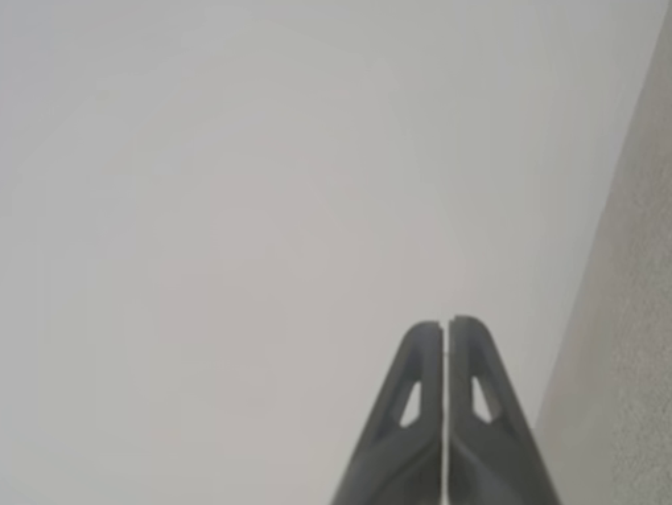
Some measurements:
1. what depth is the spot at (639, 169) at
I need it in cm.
Somewhere near 34.6 cm.
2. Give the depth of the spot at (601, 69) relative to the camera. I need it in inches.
About 21.0 in.
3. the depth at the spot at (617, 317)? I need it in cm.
It's about 34.9 cm away.
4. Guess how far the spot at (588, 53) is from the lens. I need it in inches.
It's about 20.8 in away.
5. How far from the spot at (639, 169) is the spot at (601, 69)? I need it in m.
Best guess: 0.227 m.
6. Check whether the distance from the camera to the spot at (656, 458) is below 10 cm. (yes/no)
no
